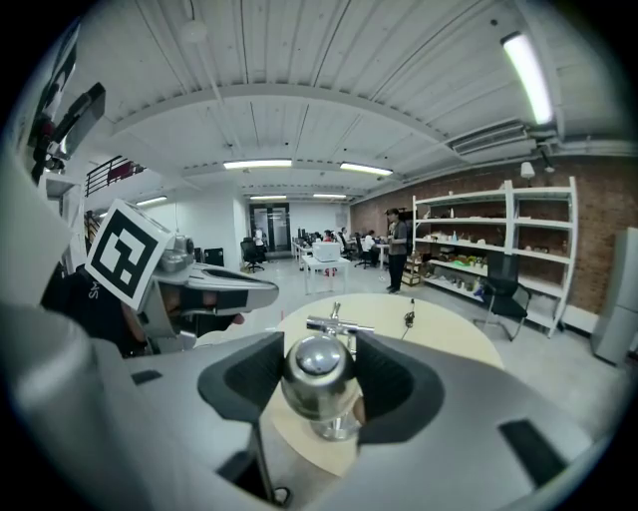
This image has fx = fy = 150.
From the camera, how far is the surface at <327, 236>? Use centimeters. 416.3 cm
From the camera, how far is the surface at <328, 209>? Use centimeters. 534.8 cm
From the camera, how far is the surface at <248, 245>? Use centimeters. 449.1 cm
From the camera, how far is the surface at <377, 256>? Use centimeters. 460.7 cm
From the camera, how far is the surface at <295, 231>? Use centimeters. 532.7 cm
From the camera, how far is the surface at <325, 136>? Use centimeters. 210.7 cm
